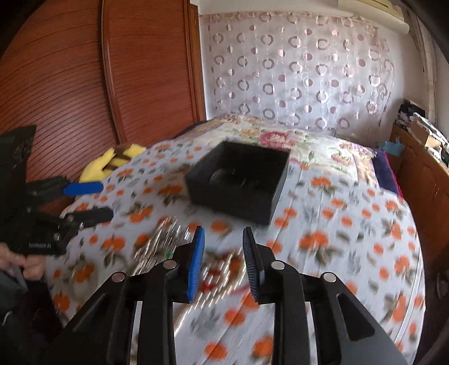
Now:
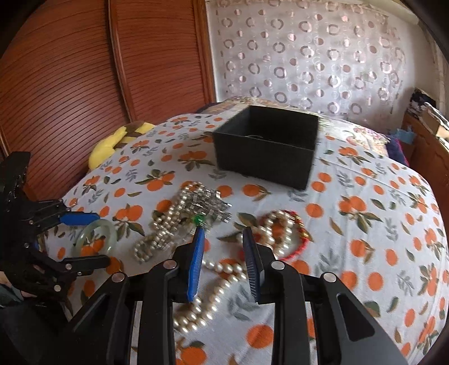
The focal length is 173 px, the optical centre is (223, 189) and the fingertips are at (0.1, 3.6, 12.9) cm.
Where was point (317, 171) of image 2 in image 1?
[283, 207]
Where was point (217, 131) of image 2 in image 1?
[189, 172]
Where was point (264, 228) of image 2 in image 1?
[222, 266]
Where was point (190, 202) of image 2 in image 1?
[164, 238]
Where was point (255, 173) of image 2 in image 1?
[223, 210]
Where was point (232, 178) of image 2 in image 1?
[202, 214]
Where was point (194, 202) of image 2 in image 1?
[166, 238]
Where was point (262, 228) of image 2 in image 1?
[222, 265]
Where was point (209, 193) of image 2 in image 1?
[180, 229]
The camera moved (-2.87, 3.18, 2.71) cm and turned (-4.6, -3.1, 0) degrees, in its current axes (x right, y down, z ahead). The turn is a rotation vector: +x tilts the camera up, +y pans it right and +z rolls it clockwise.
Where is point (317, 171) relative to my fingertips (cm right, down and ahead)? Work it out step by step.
In image 1: (283, 207)
Lens distortion: too large to triangulate
Depth by eye ≈ 21.8 cm
Right of the camera ≈ 13.2 cm
Down from the camera ≈ -2.5 cm
Offset = (right, down, depth) − fingertips = (13.2, -2.5, 21.8) − (0.1, 3.6, 12.9) = (13.1, -6.1, 8.9) cm
If I closed now, would that point be between the fingertips? no
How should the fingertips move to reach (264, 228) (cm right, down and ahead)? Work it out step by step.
In image 1: (222, 266)
Lens distortion: small
Without the rotation = (222, 266) rotated by (4.6, 3.1, 0) degrees = (231, 250)
Shift in x = 231 − 264 = -33 px
Pixels from centre = 231 − 223 = 8 px
Depth = (focal length × move right − pixels from centre × move ahead) / shift = (173 × (-2.87) − 8 × 2.71) / (-33) = (-496.51 − 21.68) / (-33) = -518.19 / (-33) = 15.7 cm
Right of the camera ≈ 3.8 cm
Down from the camera ≈ 3.7 cm
Offset = (right, down, depth) − fingertips = (3.8, 3.7, 15.7) − (0.1, 3.6, 12.9) = (3.7, 0.1, 2.8) cm
If I closed now, would that point be between the fingertips? no
